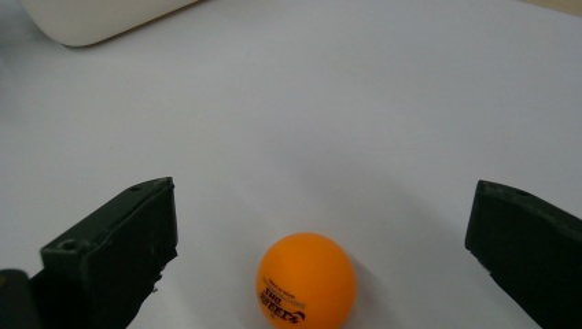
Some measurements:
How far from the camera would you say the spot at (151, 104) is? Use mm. 225 mm
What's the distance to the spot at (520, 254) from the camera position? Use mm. 74 mm
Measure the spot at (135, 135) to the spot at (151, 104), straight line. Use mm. 31 mm
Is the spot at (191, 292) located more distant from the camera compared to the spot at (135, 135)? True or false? false
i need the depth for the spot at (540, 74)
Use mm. 213 mm
